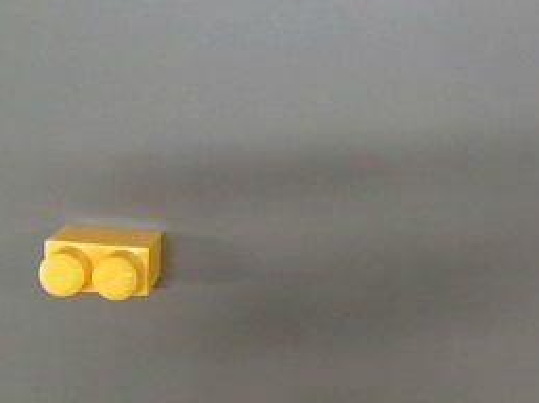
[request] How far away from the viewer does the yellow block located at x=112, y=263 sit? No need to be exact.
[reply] 477 millimetres
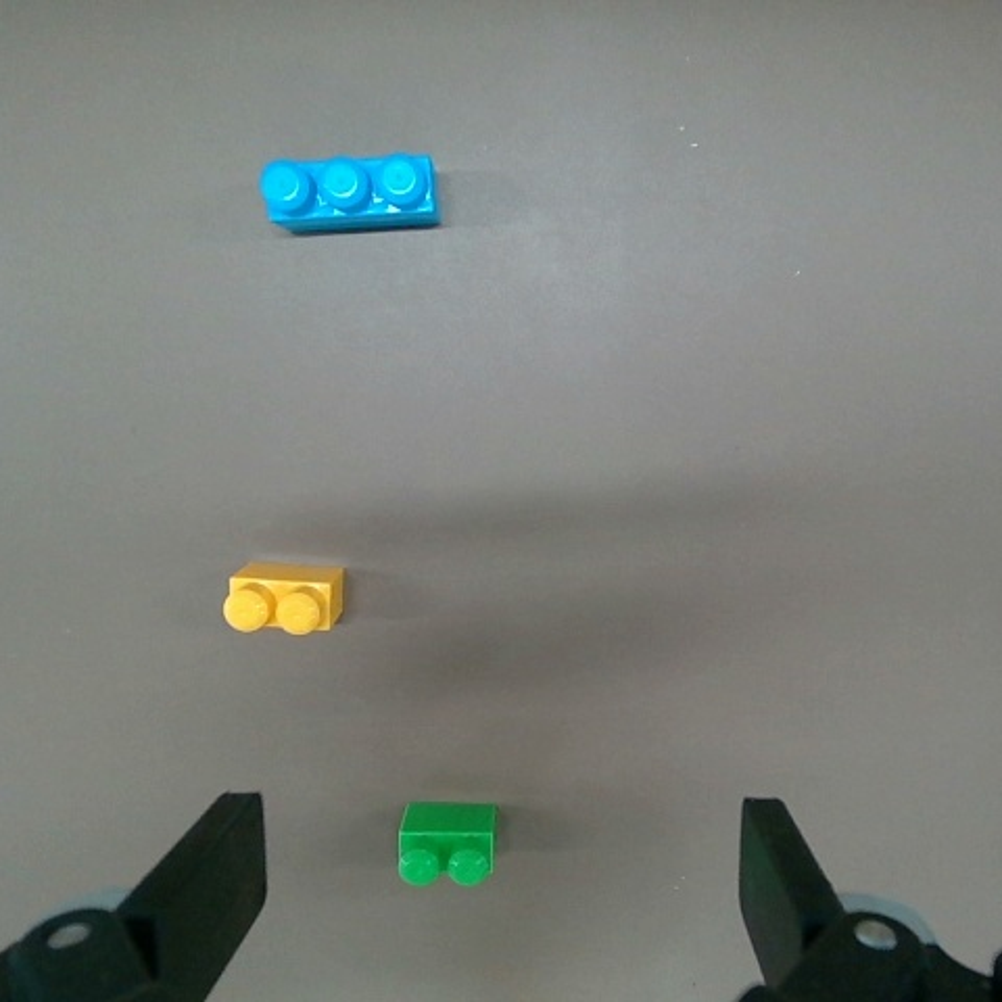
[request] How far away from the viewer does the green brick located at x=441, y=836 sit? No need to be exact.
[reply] 536 millimetres
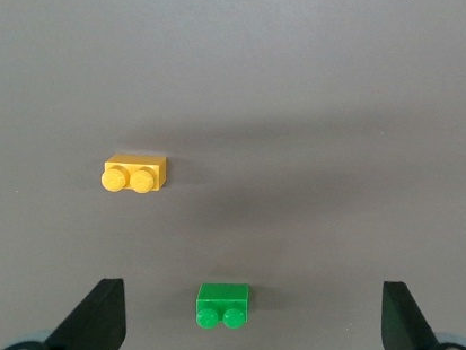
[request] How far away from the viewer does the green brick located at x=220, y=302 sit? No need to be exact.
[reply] 536 millimetres
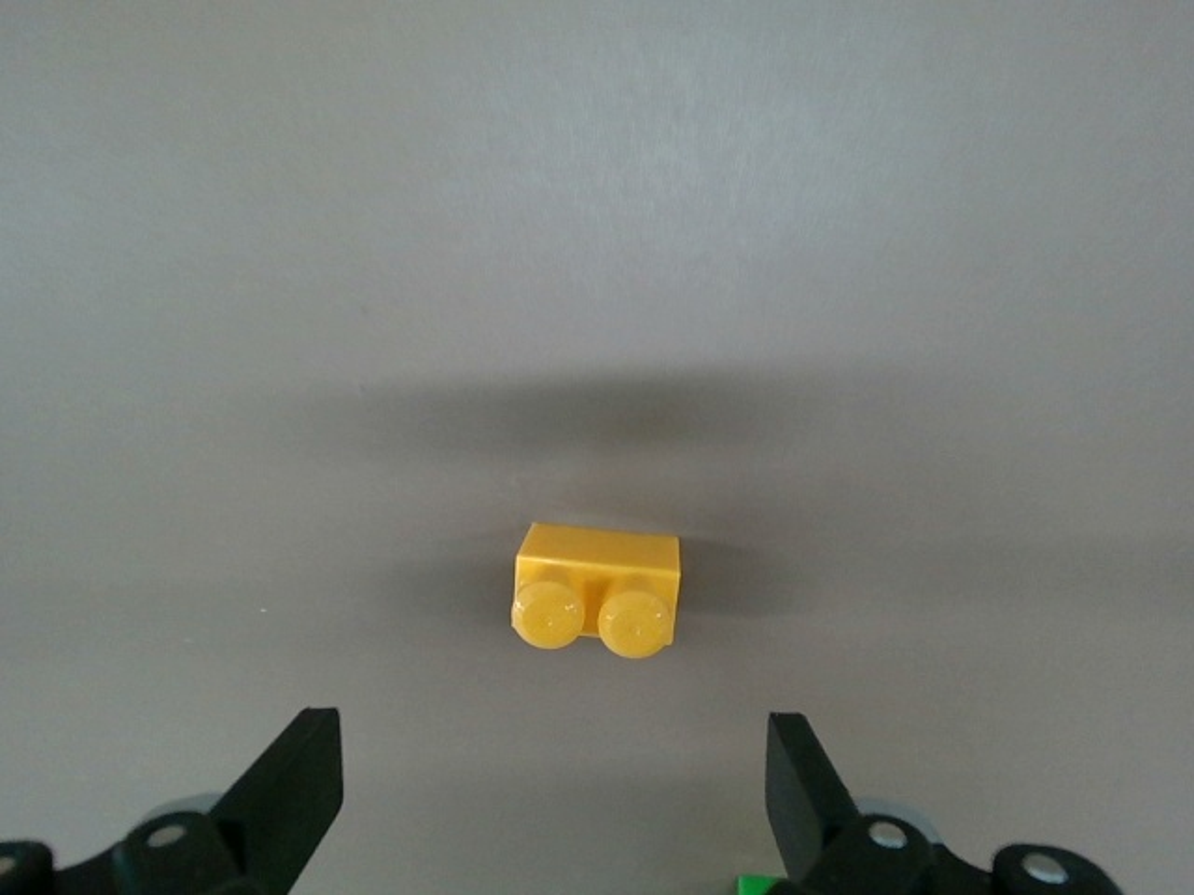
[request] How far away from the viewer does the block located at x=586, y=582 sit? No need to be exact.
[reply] 267 millimetres
